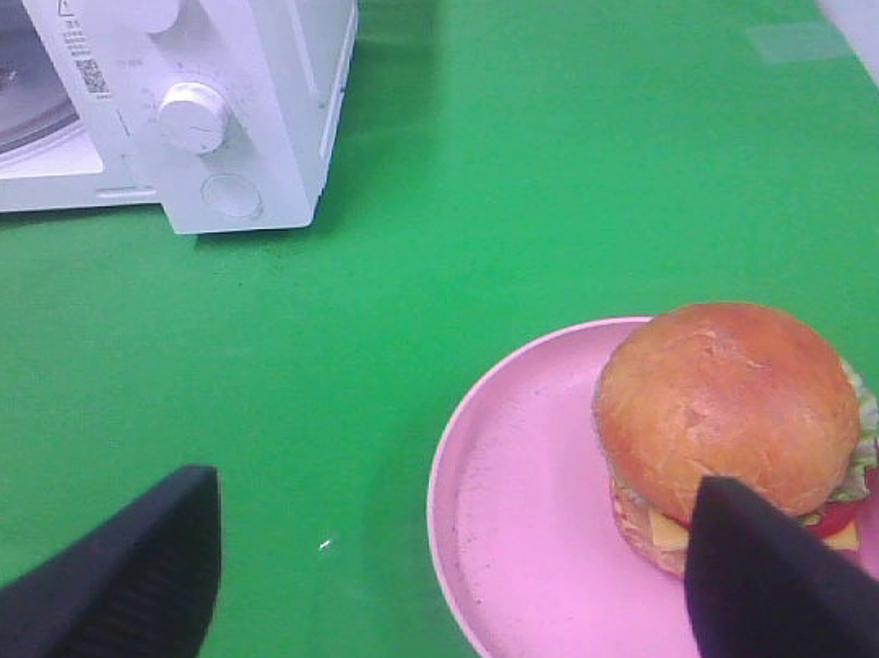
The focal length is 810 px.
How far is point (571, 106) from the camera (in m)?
0.61
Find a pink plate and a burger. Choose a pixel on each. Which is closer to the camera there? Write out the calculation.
Pink plate: at (484, 525), depth ≈ 37.2 cm
Burger: at (730, 419), depth ≈ 29.4 cm
Comparison: 29.4 < 37.2
Answer: burger
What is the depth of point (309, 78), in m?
0.53
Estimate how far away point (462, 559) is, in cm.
36.1
